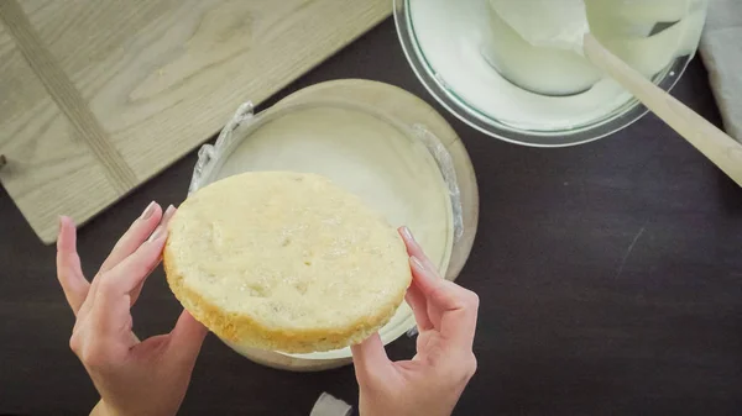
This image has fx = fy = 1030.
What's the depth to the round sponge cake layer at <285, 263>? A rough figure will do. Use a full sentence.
The camera is separated from the round sponge cake layer at <285, 263> by 74 cm.
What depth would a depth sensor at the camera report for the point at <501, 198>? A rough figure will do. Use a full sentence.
The camera sees the point at <501, 198> at a depth of 100 cm.
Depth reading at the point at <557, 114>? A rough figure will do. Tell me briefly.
The point at <557, 114> is at a depth of 87 cm.
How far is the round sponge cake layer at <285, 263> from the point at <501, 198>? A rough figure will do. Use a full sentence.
distance from the round sponge cake layer at <285, 263> to the point at <501, 198> is roughly 33 cm
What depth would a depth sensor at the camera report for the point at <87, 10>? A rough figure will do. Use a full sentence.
By my estimate, the point at <87, 10> is 98 cm from the camera.
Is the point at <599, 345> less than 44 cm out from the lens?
No.
